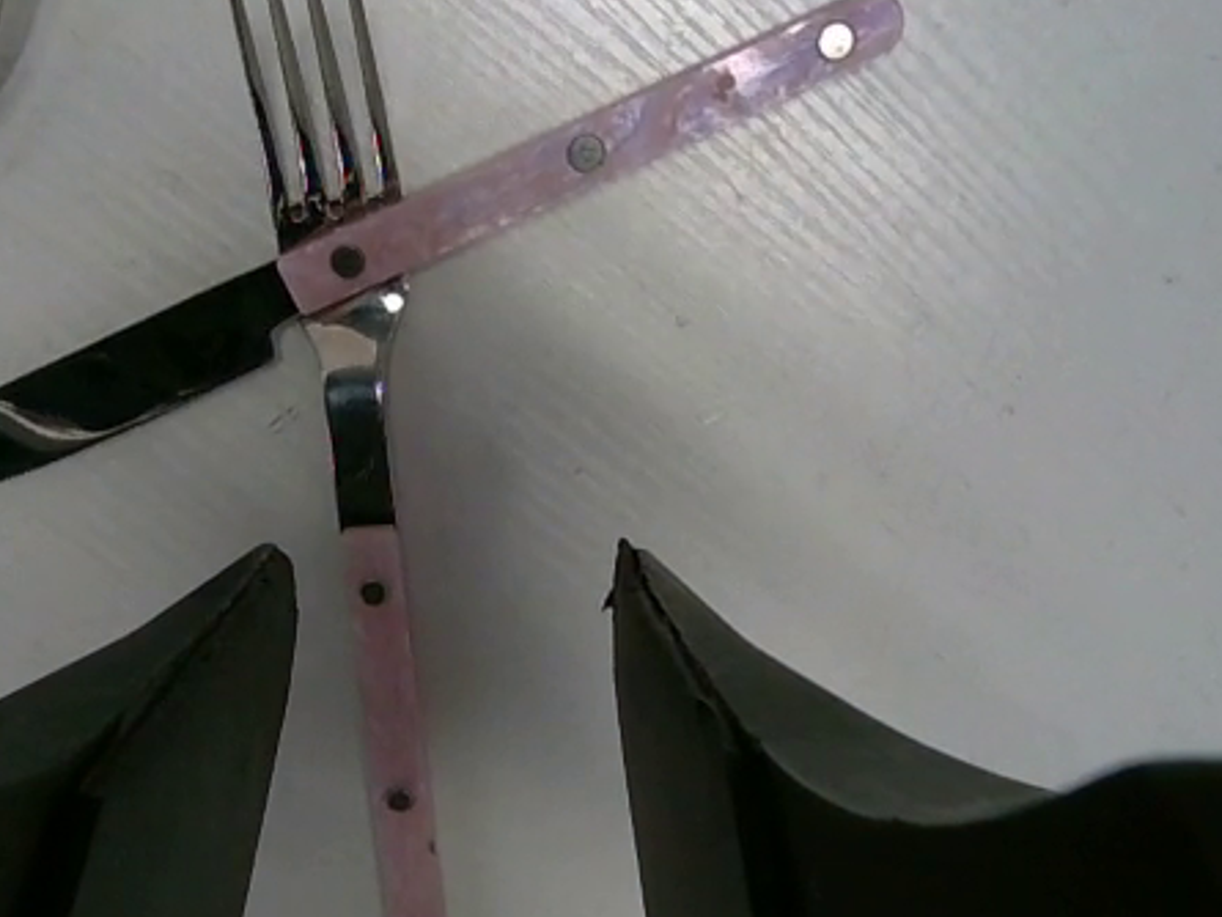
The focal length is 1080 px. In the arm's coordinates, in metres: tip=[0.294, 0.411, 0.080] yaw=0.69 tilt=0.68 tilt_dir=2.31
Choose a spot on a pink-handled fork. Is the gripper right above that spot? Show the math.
Pink-handled fork: at (388, 794)
Where the gripper would land: (478, 471)
Error right in the picture ≈ -0.019 m
Error up in the picture ≈ -0.070 m
Picture right, in the arm's axes = (cos(yaw), sin(yaw)) = (cos(0.69), sin(0.69)) = (0.771, 0.637)
Picture up, in the arm's axes = (-sin(yaw), cos(yaw)) = (-0.637, 0.771)
Move = error right × picture right + error up × picture up = -0.019 × (0.771, 0.637) + (-0.070) × (-0.637, 0.771) = (0.030, -0.066) m
Target = tip + move = (0.294, 0.411) + (0.030, -0.066) = (0.324, 0.345) m
Distance to move = √(0.030² + (-0.066)²) = 0.072 m
Lined up (within 0.02 m)? 0.072 ≥ 0.02, so no
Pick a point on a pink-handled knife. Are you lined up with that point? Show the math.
Pink-handled knife: at (580, 146)
Where the gripper would land: (478, 471)
Error right in the picture ≈ 0.018 m
Error up in the picture ≈ 0.060 m
Picture right, in the arm's axes = (cos(yaw), sin(yaw)) = (cos(0.69), sin(0.69)) = (0.771, 0.637)
Picture up, in the arm's axes = (-sin(yaw), cos(yaw)) = (-0.637, 0.771)
Move = error right × picture right + error up × picture up = 0.018 × (0.771, 0.637) + 0.060 × (-0.637, 0.771) = (-0.024, 0.058) m
Target = tip + move = (0.294, 0.411) + (-0.024, 0.058) = (0.270, 0.469) m
Distance to move = √((-0.024)² + 0.058²) = 0.063 m
Lined up (within 0.02 m)? 0.063 ≥ 0.02, so no
